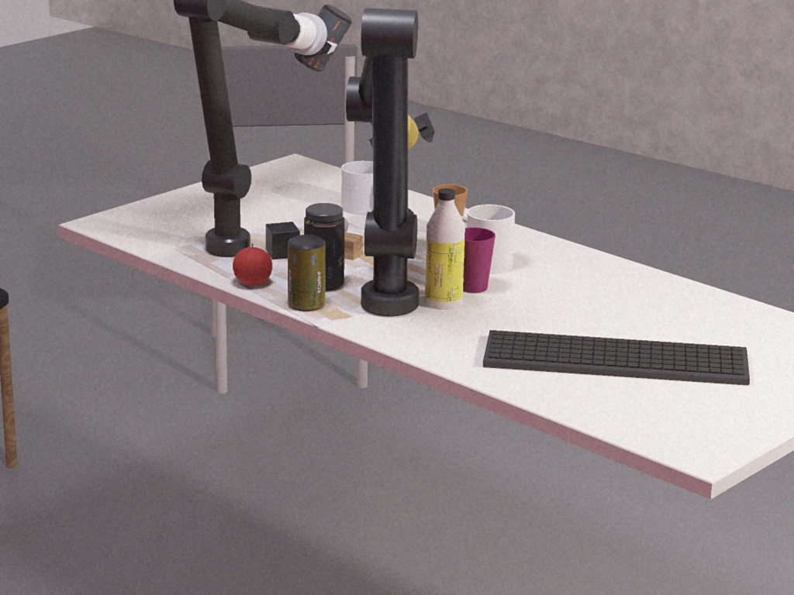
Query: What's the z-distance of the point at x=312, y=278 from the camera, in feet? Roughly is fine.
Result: Approx. 11 feet
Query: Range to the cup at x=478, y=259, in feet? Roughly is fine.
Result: Approx. 11 feet
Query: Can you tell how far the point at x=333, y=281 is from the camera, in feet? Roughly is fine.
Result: Approx. 11 feet
